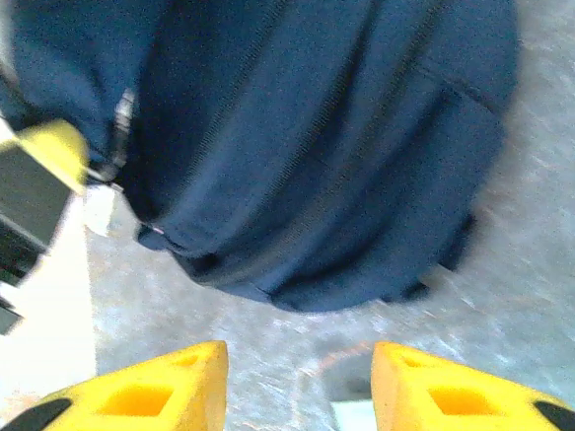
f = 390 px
For this image, is the camera closer to point (363, 233) or not, when compared with point (223, 299)?
Answer:
yes
How much more depth does point (325, 363) have than point (328, 159)? Reply in plain English.
Answer:
Close to 0.094 m.
How far into the scene is the counter at (552, 199), counting from the camera? Reply in plain English.
Answer:
I'd say 0.174 m.
If I'm looking through this camera, how far away is point (426, 187)? Reply in plain English.
Answer:
The camera is 0.169 m from point (426, 187).
Is point (442, 200) at less than 0.1 m from the camera?
Answer:
no
Report the depth value at point (325, 107). Reply in plain English.
Answer:
It's roughly 0.177 m from the lens.
